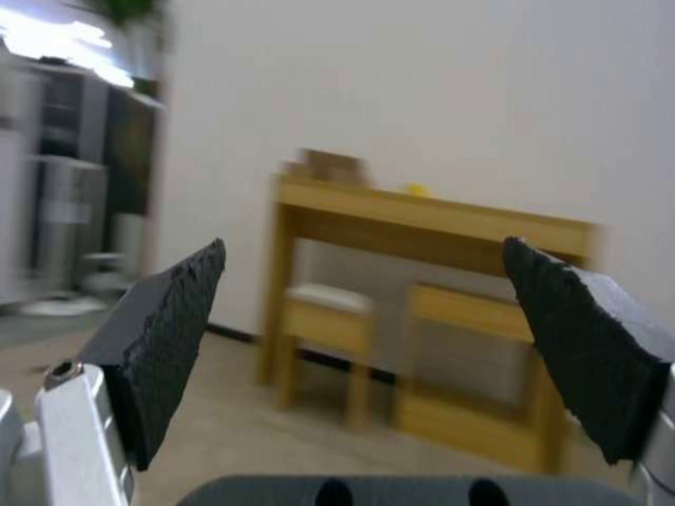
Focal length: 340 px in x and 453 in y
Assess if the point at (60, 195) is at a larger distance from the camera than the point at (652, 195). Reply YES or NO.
YES
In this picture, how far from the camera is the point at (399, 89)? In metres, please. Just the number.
1.84
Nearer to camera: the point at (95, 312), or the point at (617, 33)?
point at (617, 33)
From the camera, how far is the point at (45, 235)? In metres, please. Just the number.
2.06
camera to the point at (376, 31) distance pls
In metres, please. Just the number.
1.85
